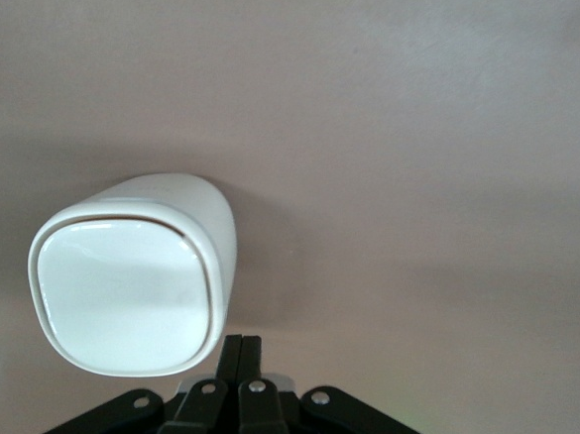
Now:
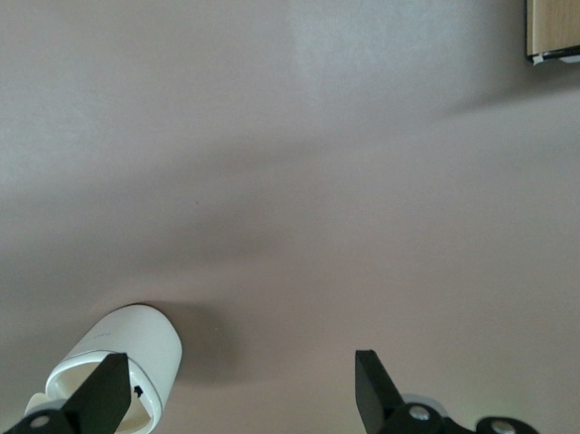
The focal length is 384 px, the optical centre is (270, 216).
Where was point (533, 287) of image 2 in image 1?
out of view
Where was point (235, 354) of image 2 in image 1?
[300, 295]
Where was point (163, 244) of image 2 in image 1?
[275, 94]
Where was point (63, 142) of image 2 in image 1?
out of view
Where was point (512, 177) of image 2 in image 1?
out of view
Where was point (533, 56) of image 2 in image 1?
out of view
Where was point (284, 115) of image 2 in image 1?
out of view
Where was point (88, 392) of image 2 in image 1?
on the gripper
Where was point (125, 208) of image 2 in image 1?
[243, 14]
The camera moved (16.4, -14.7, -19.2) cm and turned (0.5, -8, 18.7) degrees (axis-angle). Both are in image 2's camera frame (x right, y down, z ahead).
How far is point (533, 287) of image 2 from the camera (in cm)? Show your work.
Match in image 1: out of view, so can't triangulate
Depth by eye ≈ 51.9 cm
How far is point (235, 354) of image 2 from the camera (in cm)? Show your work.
Match in image 1: (300, 295)
Lens distortion: small
Corrected for the turn = (300, 295) rotated by (-0.5, 8, -18.7) degrees = (379, 277)
Parallax in x = 379 − 235 = 144 px
Pixels from centre = 379 − 270 = 109 px
Depth = (focal length × move right − pixels from centre × move ahead) / parallax = (384 × 16.4 − 109 × (-19.2)) / 144 = (6297.6 − (-2092.8)) / 144 = 8390.4 / 144 = 58.3 cm
